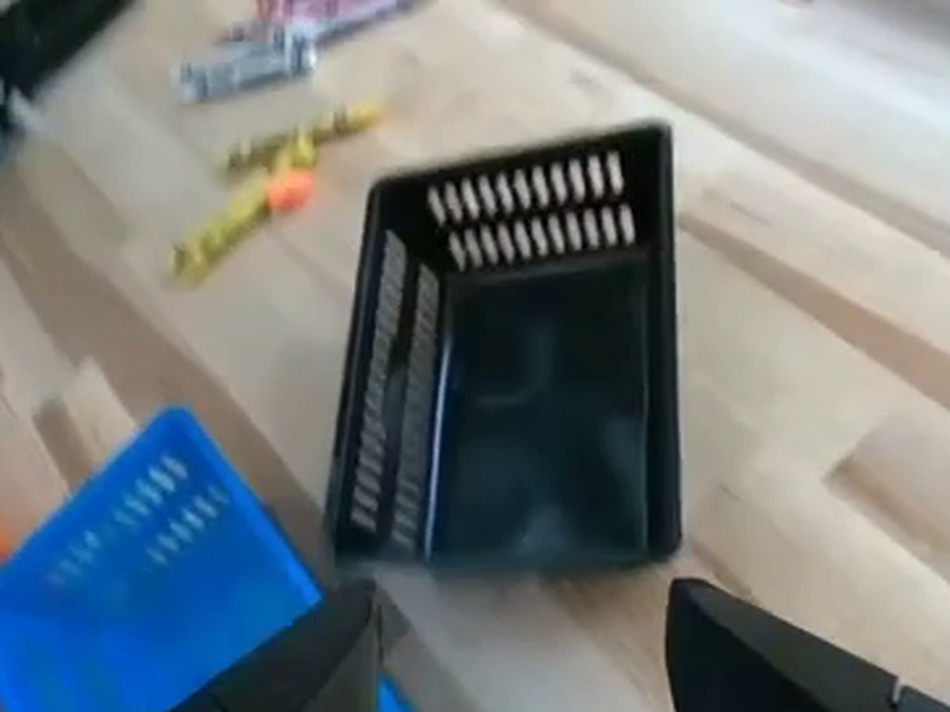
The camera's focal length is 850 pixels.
From the camera's view, the blue basket located at <157, 577> is located, with respect to the hand, on the left.
The blue basket located at <157, 577> is placed, relative to the black basket located at <505, 429>, to the left in this shot.
Looking at the image, the blue basket located at <157, 577> is positioned relative to the black basket located at <505, 429> in this vertical direction: down.
